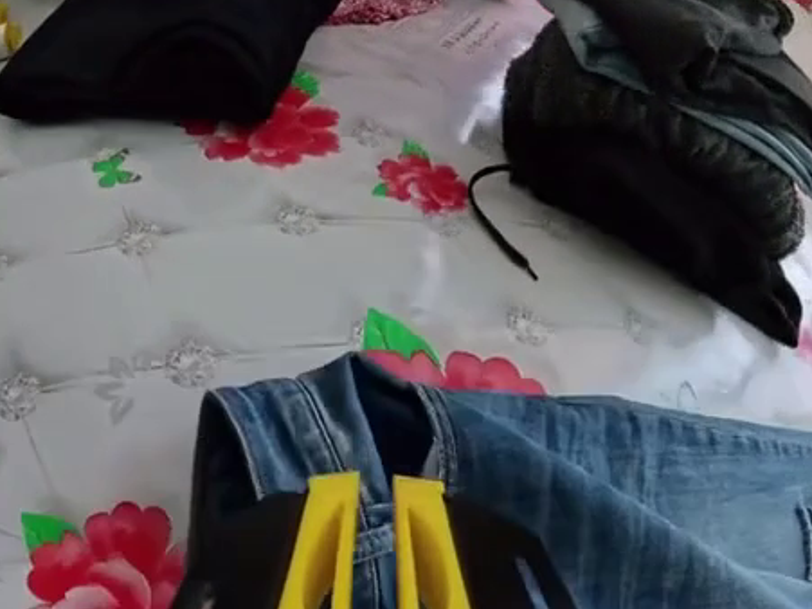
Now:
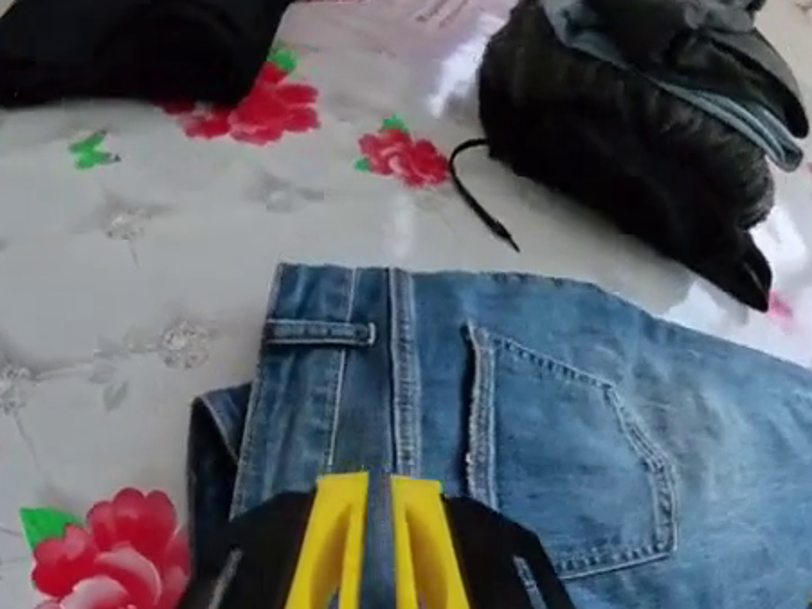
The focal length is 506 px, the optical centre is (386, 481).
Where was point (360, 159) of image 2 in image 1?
[379, 184]
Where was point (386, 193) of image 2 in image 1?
[402, 219]
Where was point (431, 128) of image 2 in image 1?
[453, 154]
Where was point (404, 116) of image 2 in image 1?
[425, 142]
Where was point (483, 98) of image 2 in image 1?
[506, 124]
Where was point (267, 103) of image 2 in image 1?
[288, 127]
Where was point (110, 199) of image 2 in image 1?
[128, 216]
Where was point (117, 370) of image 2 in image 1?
[124, 386]
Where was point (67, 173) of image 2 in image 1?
[88, 190]
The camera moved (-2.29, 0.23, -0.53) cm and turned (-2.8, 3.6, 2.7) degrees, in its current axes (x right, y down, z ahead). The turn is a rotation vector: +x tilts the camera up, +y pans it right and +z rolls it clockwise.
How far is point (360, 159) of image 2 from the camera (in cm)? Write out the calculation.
Match in image 1: (379, 184)
Lens distortion: too large to triangulate
Depth ≈ 41.9 cm
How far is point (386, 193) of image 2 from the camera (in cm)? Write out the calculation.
Match in image 1: (402, 219)
Lens distortion: too large to triangulate
Depth ≈ 41.2 cm
